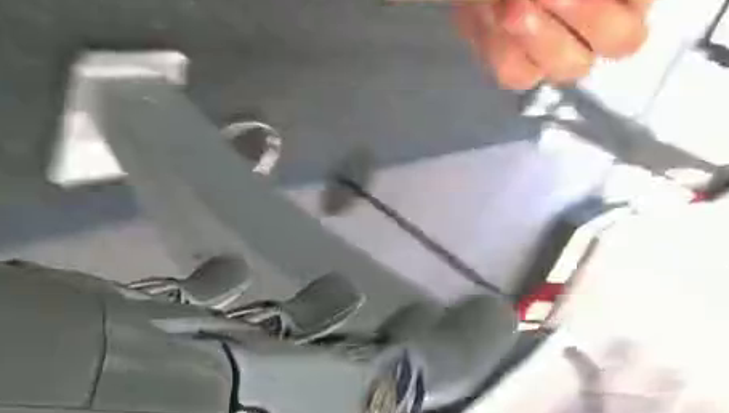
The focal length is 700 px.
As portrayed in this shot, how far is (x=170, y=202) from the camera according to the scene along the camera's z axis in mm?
1300

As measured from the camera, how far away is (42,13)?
1230 mm

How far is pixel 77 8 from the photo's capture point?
1.28 metres

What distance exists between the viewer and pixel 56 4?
1.24 m

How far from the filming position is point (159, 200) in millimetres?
1318

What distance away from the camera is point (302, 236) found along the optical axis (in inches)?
50.00

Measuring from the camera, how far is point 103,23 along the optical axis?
135.5 cm

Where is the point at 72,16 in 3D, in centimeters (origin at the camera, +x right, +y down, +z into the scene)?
(-57.1, -37.1, 128.7)

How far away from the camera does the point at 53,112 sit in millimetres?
1378

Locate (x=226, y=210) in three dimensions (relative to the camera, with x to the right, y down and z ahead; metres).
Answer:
(-0.252, 0.006, 1.247)

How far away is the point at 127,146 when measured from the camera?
1.36 metres
